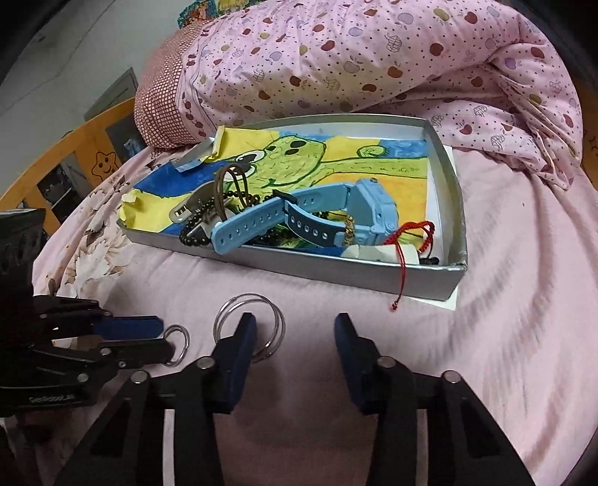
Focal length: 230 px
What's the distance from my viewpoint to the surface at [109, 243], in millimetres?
It's 255 mm away.

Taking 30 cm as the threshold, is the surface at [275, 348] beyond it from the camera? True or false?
false

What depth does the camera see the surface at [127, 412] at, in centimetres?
Close to 4.9 cm.

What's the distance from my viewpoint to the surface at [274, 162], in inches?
10.9 in.

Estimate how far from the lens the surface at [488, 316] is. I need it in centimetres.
Its depth is about 9.4 cm.

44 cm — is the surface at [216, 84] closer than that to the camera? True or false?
true

